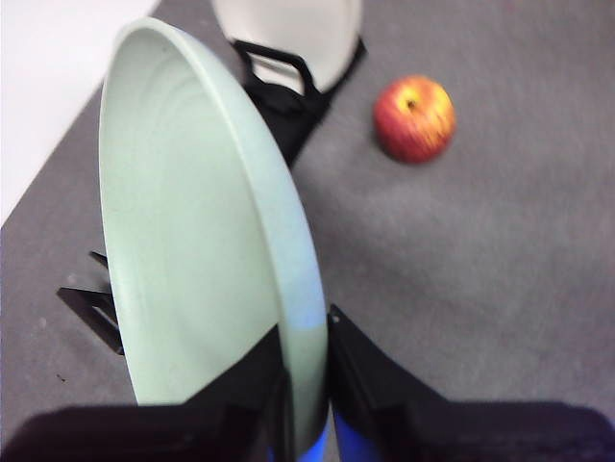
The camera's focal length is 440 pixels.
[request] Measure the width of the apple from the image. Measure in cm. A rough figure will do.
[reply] Roughly 7 centimeters.
